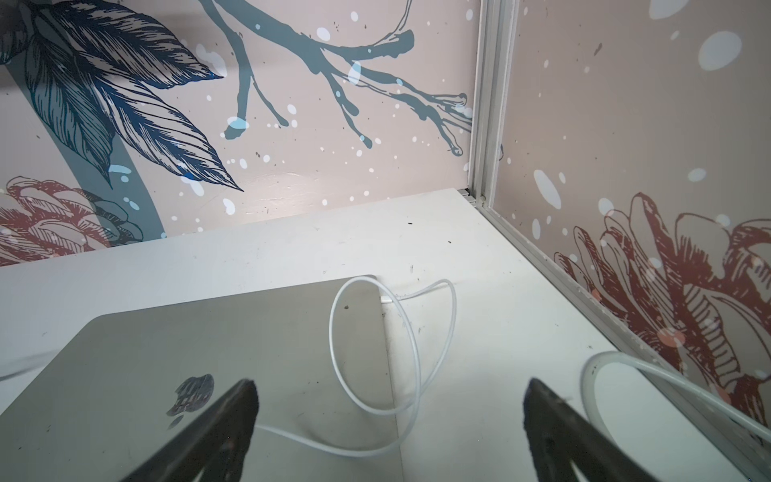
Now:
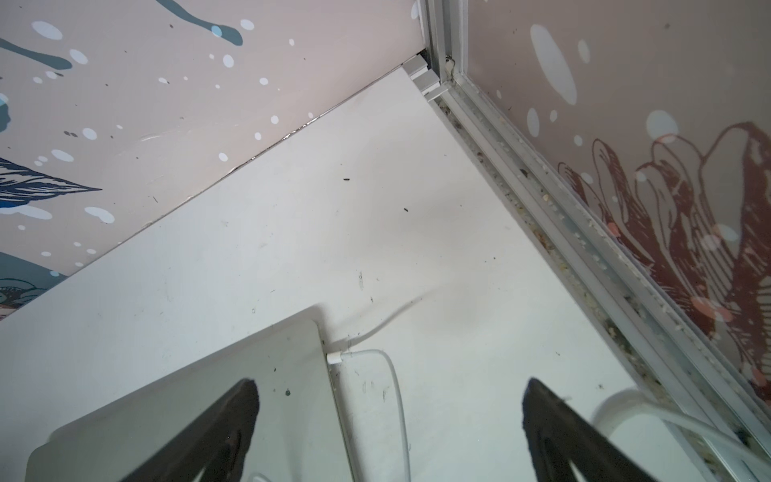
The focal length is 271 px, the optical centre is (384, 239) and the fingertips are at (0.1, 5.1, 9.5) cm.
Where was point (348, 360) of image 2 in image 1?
[394, 304]
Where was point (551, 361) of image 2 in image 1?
[551, 329]
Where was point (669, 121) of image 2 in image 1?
[608, 202]
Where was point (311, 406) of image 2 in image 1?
[362, 320]
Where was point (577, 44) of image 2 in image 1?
[558, 175]
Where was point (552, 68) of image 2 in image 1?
[547, 191]
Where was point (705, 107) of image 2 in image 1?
[621, 190]
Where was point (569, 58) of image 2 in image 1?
[555, 183]
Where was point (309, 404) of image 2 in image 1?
[361, 318]
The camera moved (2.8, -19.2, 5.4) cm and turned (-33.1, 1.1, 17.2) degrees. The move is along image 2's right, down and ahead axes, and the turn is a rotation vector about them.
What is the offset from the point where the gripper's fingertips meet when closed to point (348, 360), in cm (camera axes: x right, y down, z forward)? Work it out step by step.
Match in image 1: (394, 304)
Lens distortion: small
With the camera's turn undone = (394, 304) rotated by (33.1, -1.1, -17.2) degrees = (384, 140)
Shift in y = 140 - 360 = -220 px
Pixels from centre = 140 - 239 = -99 px
Depth = (focal length × move down - pixels from centre × move ahead) / shift = (271 × (-19.2) - (-99) × 5.4) / (-220) = (-5203.2 - (-534.6)) / (-220) = -4668.6 / (-220) = 21.2 cm
Right of the camera ≈ -2.9 cm
Down from the camera ≈ 8.8 cm
Offset = (right, down, depth) - fingertips = (-2.9, 8.8, 21.2) - (0.1, 5.1, 9.5) = (-3.0, 3.7, 11.7) cm
Would the fingertips close on that exact spot? no
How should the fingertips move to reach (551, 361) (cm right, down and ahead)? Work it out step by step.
Match in image 1: (551, 329)
Lens distortion: small
With the camera's turn undone = (551, 329) rotated by (33.1, -1.1, -17.2) degrees = (544, 115)
Shift in y = 115 - 361 = -246 px
Pixels from centre = 115 - 239 = -124 px
Depth = (focal length × move down - pixels from centre × move ahead) / shift = (271 × (-19.2) - (-124) × 5.4) / (-246) = (-5203.2 - (-669.6)) / (-246) = -4533.6 / (-246) = 18.4 cm
Right of the camera ≈ 11.3 cm
Down from the camera ≈ 7.8 cm
Offset = (right, down, depth) - fingertips = (11.3, 7.8, 18.4) - (0.1, 5.1, 9.5) = (11.2, 2.7, 8.9) cm
Would the fingertips close on that exact spot? no
